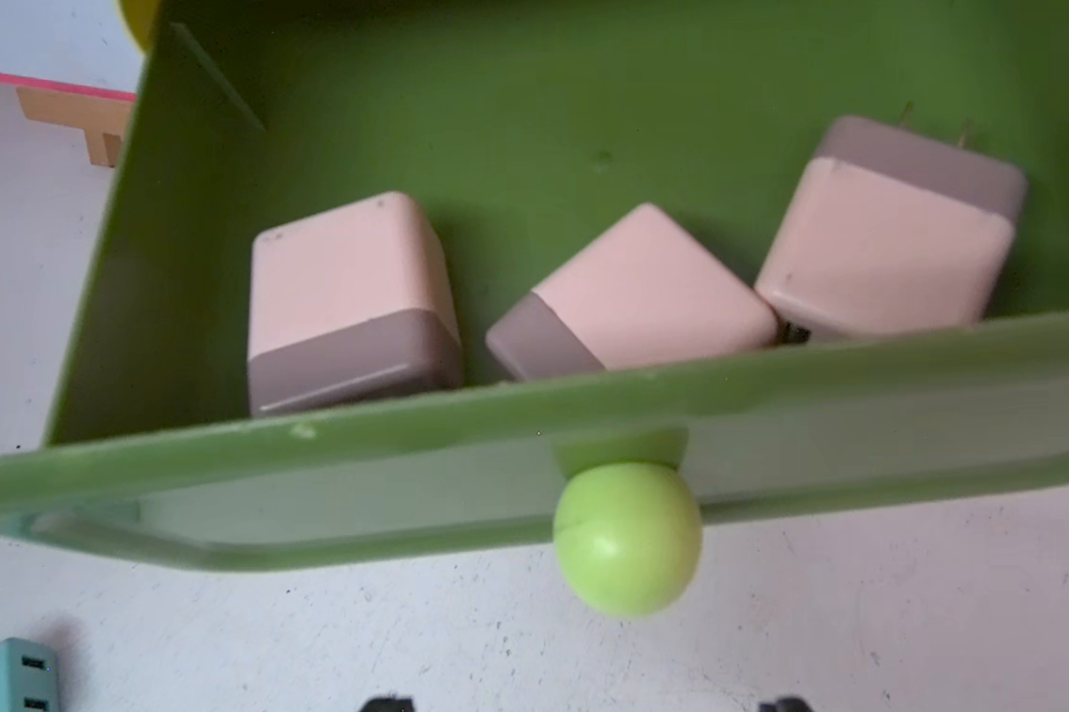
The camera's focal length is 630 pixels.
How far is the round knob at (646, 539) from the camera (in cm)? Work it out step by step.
Actual span: about 2.2 cm
Opposite edges: (553, 539), (702, 539)
Span in pixels = 702 - 553 = 149 px
Distance from the camera = focal length * actual span / span in pixels = 630 * 2.2 / 149 = 9.3 cm
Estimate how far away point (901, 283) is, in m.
0.12
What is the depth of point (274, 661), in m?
0.27
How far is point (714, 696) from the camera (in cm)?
24.2
